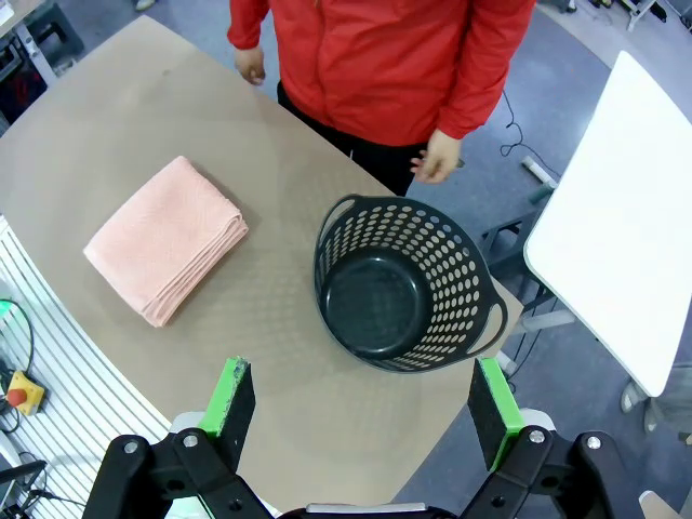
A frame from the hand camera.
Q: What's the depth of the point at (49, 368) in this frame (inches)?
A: 27.4 inches
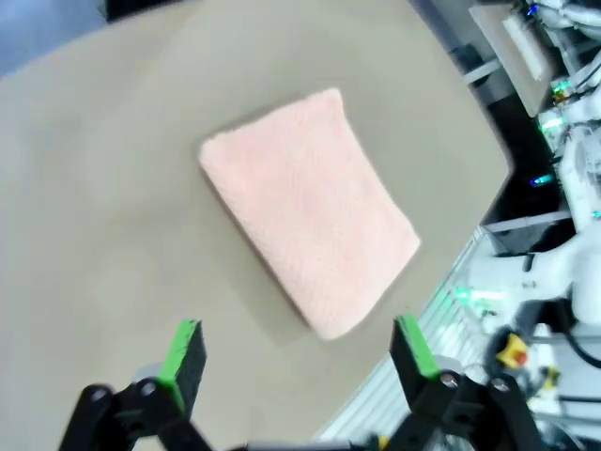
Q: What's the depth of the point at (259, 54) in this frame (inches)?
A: 17.5 inches
